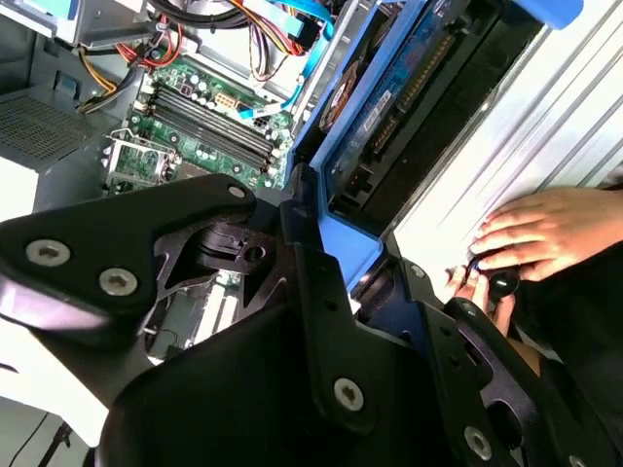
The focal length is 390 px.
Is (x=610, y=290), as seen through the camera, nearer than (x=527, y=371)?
No

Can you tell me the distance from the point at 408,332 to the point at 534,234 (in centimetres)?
40.7

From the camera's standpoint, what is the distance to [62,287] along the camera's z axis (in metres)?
0.061

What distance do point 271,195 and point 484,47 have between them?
0.080m

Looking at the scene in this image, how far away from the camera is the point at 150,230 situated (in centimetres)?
8.1

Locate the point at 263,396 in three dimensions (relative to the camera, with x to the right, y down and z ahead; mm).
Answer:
(-8, 28, 65)

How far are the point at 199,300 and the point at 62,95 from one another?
27.1cm

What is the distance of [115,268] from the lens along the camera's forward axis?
6.9 cm

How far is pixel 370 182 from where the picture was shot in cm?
13.8

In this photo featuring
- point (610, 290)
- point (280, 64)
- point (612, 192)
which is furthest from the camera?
point (610, 290)

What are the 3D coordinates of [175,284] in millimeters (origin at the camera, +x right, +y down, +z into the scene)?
(-35, 14, 99)

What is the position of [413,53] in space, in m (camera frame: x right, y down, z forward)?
(0.034, -0.059, 0.126)

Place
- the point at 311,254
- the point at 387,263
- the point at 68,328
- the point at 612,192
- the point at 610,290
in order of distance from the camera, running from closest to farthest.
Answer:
the point at 68,328 < the point at 311,254 < the point at 387,263 < the point at 612,192 < the point at 610,290

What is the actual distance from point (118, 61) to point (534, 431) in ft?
1.461

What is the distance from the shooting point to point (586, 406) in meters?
0.488

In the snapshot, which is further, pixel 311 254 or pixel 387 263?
pixel 387 263

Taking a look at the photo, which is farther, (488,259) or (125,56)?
(488,259)

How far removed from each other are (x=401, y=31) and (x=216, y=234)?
0.098 meters

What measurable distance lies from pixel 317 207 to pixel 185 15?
0.859 feet

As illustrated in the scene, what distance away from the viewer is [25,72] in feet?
1.263

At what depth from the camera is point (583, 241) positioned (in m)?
0.433

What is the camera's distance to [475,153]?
44.6cm

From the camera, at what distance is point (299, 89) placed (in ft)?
1.118
